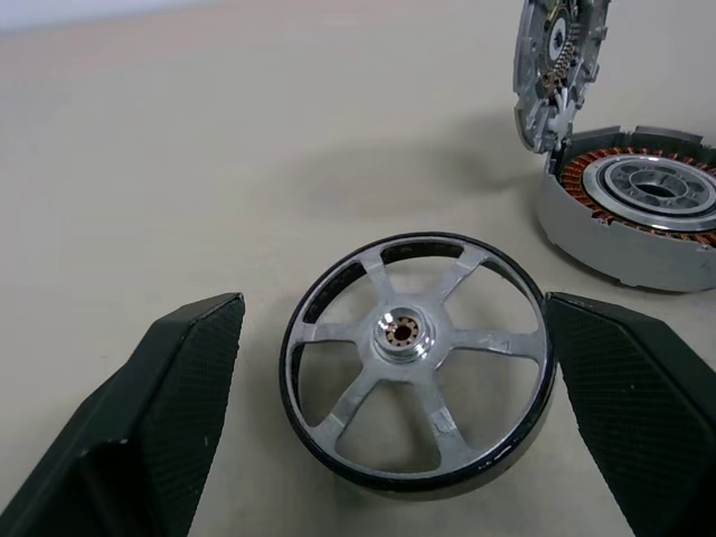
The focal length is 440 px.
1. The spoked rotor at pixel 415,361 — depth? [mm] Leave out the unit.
129
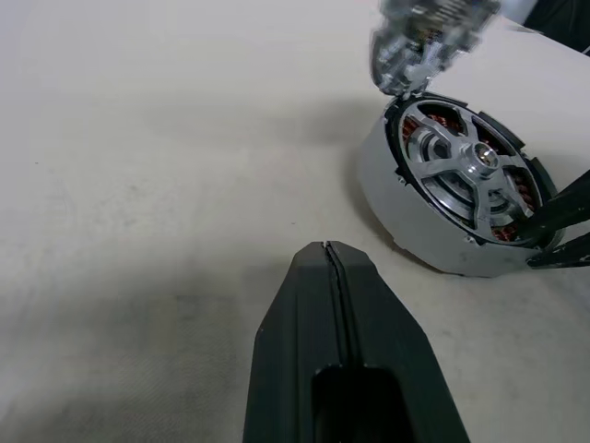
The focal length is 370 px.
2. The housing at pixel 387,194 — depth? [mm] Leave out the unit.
144
